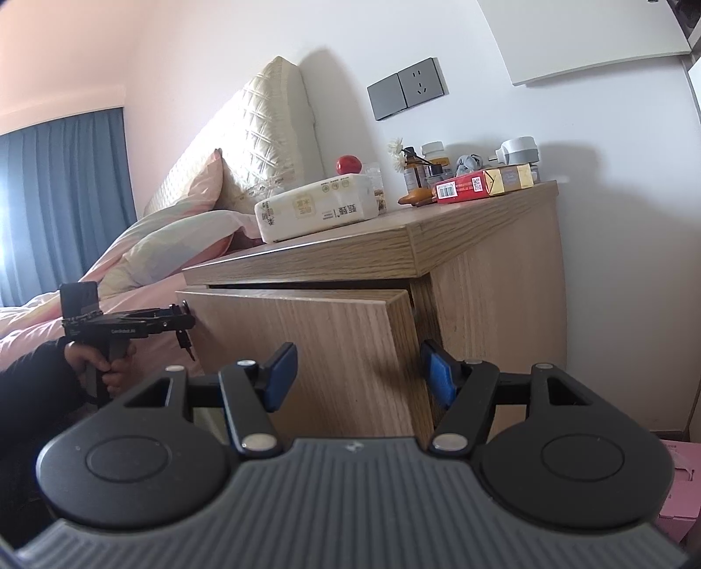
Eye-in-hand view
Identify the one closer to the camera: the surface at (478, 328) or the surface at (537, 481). The surface at (537, 481).
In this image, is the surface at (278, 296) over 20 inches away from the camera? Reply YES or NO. NO.
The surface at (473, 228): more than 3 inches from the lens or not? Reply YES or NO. YES.
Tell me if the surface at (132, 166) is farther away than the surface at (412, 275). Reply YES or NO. YES.
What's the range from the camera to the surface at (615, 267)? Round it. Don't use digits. Seventeen inches.
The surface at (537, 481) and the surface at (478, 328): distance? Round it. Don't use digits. Six inches.
